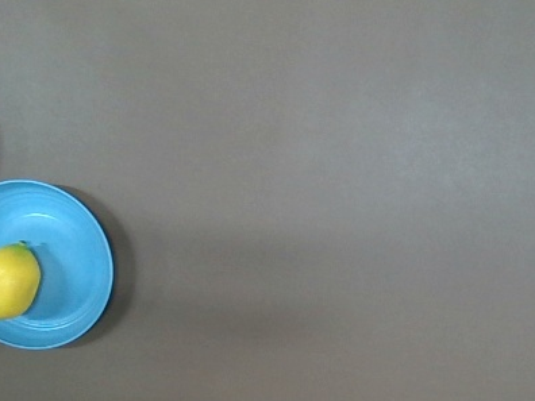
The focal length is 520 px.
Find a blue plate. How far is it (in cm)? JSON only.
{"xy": [74, 254], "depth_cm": 60.6}
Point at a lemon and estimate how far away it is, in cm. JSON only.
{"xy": [6, 280], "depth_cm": 55.5}
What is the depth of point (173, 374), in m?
0.64
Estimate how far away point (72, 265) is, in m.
0.61
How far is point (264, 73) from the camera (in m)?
0.58
